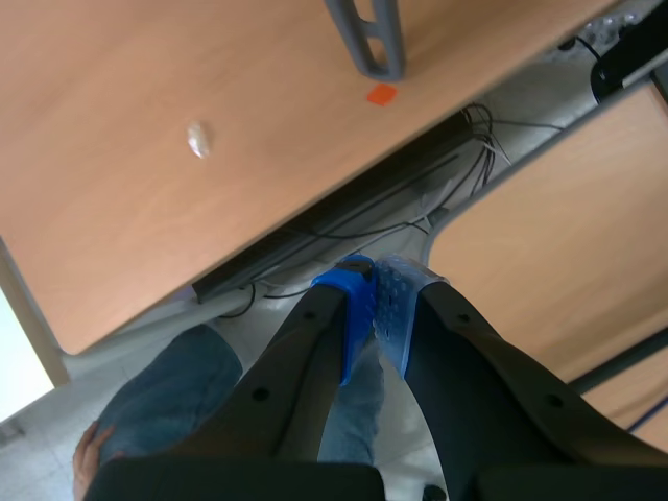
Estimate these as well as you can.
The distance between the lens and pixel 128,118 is 17.6 in.
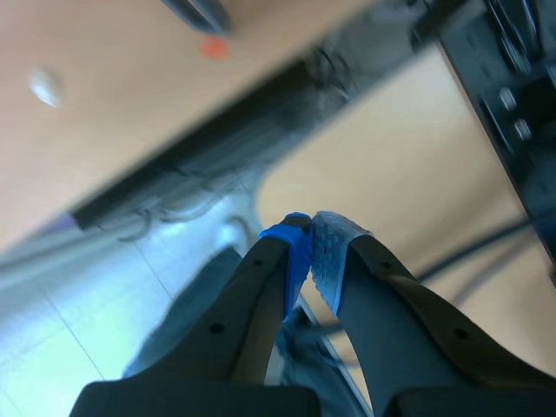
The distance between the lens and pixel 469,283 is 13.7 in.
